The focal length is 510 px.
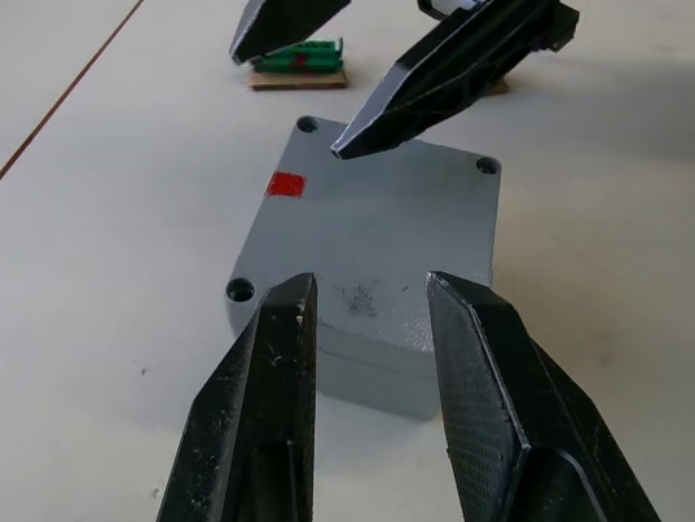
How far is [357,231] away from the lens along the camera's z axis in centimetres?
15.2

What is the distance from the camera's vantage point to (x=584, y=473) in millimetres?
58

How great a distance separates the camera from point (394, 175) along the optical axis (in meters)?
0.163

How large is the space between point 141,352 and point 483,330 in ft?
0.475

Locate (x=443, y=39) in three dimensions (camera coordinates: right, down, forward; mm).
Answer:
(27, -63, 143)

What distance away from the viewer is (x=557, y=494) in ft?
0.200

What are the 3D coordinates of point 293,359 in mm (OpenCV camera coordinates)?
(-7, 13, 66)

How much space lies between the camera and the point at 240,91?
0.851 ft

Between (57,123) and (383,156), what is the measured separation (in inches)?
6.73

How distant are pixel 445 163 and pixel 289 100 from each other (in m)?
0.123

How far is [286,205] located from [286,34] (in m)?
0.069

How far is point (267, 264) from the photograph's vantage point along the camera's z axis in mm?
144

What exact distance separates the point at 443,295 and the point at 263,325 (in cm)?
3.4

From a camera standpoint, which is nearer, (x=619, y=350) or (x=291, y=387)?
(x=291, y=387)

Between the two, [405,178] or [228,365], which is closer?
[228,365]

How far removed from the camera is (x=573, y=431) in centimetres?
6.2

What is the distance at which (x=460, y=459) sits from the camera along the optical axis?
82mm

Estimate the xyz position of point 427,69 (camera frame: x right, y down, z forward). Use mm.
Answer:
(23, -55, 145)

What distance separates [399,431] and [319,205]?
81mm

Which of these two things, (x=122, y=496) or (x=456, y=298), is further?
(x=122, y=496)

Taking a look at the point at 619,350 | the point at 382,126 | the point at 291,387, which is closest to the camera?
the point at 291,387

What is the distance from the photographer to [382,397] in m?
0.167

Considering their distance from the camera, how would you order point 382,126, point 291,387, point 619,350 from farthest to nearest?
point 619,350
point 382,126
point 291,387
